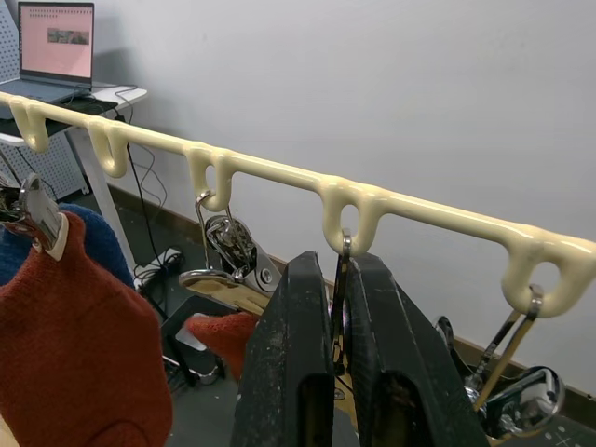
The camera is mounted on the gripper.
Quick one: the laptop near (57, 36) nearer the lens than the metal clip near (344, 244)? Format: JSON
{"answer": false}

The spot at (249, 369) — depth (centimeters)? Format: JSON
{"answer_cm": 6.3}

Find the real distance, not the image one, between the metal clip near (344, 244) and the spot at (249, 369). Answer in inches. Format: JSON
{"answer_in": 1.6}

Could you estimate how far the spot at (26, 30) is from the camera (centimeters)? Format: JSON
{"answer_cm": 104.7}

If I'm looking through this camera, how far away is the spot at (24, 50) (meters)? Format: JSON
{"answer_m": 1.062}

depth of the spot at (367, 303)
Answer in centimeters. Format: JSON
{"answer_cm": 7.2}

